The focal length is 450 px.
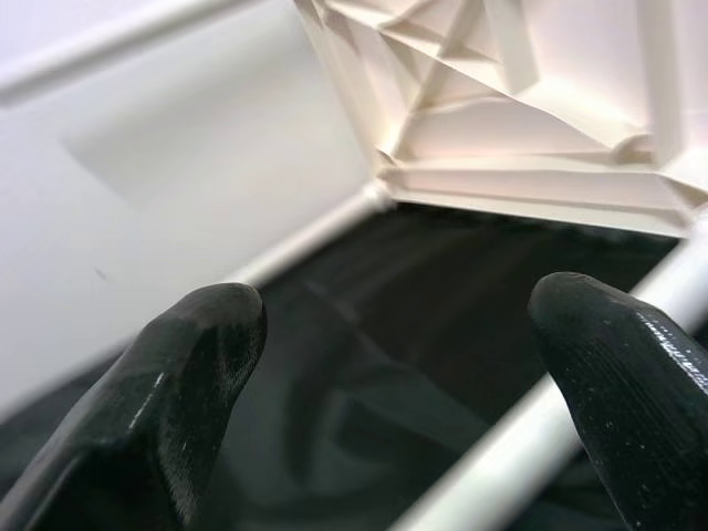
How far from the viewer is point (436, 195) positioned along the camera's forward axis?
60.4cm

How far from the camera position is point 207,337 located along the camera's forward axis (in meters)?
0.071

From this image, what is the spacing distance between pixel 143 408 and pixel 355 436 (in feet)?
0.876

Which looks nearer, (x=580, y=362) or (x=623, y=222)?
(x=580, y=362)

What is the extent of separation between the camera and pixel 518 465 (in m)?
0.215

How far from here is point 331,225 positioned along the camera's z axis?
68.2cm

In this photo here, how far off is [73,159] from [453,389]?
21.53 inches

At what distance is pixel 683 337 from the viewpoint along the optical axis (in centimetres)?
6.4

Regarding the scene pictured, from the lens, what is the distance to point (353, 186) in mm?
745

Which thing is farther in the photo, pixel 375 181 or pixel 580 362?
pixel 375 181

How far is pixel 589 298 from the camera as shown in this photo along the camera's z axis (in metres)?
0.080

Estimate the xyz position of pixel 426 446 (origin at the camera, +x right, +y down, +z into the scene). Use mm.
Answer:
(42, 110, 272)

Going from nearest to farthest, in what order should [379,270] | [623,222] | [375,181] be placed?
[623,222], [379,270], [375,181]

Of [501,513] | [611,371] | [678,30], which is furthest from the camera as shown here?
[678,30]

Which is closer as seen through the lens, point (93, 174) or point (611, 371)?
point (611, 371)

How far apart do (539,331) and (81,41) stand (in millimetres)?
587

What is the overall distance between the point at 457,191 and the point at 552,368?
1.601ft

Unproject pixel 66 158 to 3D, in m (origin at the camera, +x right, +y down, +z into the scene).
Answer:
(-0.368, -0.135, 0.566)

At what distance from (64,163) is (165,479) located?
63.2 cm

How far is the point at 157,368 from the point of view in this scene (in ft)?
0.203

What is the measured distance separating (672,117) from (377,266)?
31.6 cm

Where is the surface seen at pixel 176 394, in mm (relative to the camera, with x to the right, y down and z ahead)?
(-25, 18, 61)

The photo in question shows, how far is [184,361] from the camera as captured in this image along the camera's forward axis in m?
0.064
